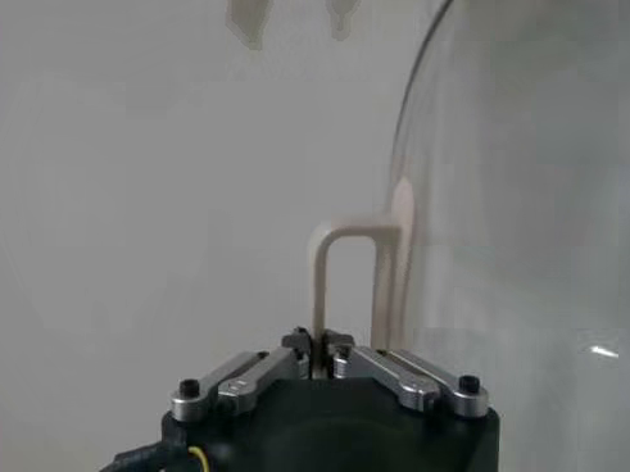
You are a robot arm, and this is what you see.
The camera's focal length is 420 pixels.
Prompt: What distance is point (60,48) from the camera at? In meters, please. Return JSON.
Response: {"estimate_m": 0.522}

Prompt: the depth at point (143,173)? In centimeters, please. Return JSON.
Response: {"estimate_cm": 55.0}

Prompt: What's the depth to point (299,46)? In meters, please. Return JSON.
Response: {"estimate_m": 0.528}

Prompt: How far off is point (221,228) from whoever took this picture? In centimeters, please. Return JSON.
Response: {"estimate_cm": 56.2}

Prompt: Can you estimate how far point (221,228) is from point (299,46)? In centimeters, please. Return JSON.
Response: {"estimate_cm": 25.3}

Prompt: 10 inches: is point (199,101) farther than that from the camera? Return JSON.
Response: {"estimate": true}

